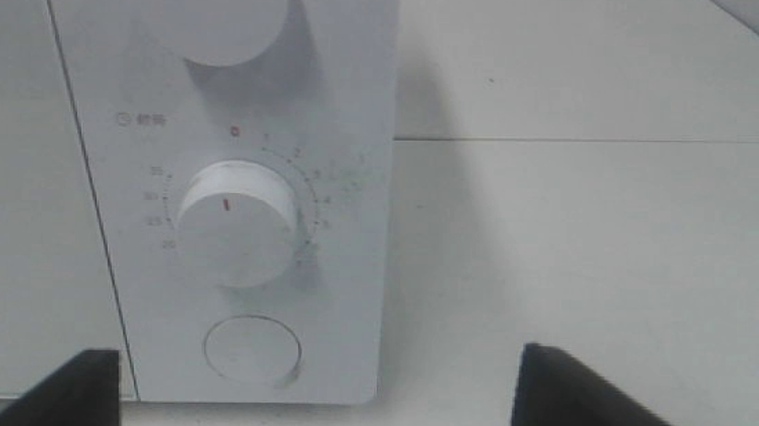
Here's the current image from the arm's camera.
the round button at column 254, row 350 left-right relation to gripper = left
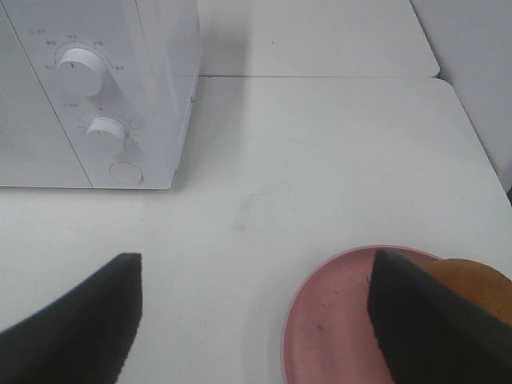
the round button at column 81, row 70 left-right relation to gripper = left
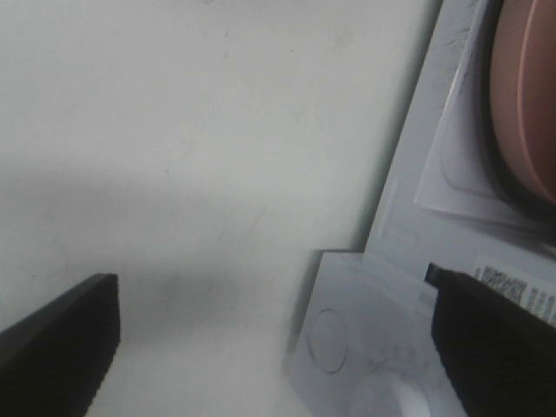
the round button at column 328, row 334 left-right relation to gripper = right
